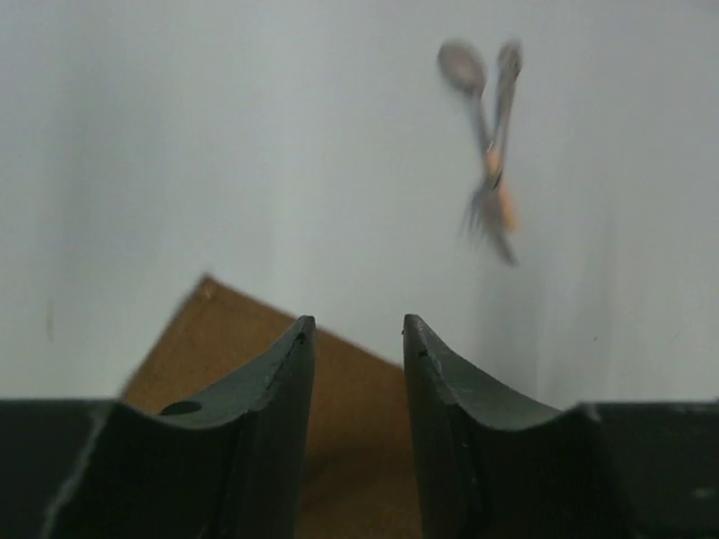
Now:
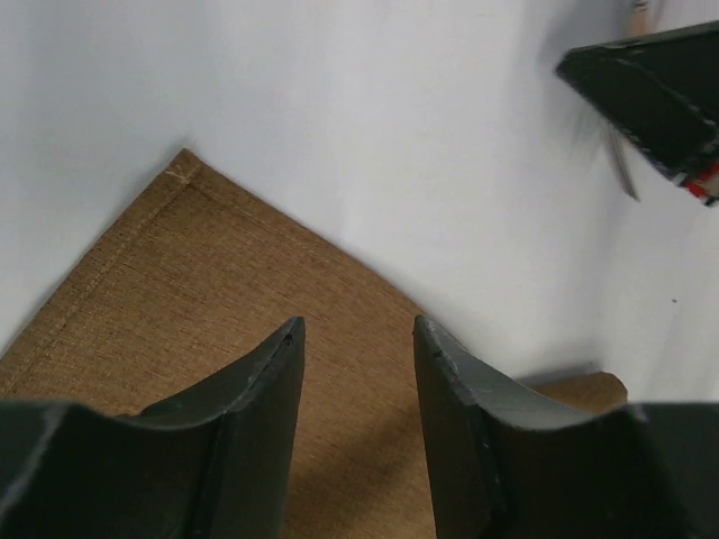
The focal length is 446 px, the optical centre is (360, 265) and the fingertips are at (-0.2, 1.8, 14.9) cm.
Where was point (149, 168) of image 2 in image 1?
[188, 290]
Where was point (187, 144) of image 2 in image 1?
[208, 270]
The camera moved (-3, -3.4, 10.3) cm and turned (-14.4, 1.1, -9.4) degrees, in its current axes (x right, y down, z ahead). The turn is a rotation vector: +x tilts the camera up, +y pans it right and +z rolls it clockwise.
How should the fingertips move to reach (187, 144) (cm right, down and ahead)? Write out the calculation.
In image 1: (208, 270)
Lens distortion: small
Without the rotation = (208, 270) rotated by (14.4, -1.1, 9.4) degrees = (203, 129)
Disparity in x = 203 - 187 = 16 px
Pixels from centre = 203 - 360 = -157 px
Depth = (focal length · move right - pixels from centre · move ahead) / disparity = (446 · (-3) - (-157) · 10.3) / 16 = (-1338 - (-1617.1)) / 16 = 279.1 / 16 = 17.4 cm
Right of the camera = (x - centre x) · depth / focal length = (187 - 360) · 17.4 / 446 = -6.7 cm
Down from the camera = (y - centre y) · depth / focal length = (144 - 265) · 17.4 / 446 = -4.7 cm
Offset = (right, down, depth) - fingertips = (-6.7, -4.7, 17.4) - (-0.2, 1.8, 14.9) = (-6.5, -6.5, 2.5) cm
Between the fingers? no
